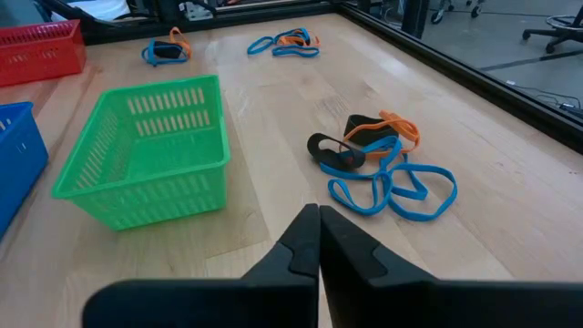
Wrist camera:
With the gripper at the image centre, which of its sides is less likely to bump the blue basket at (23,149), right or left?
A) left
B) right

B)

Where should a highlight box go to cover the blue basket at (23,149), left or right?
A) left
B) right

A)

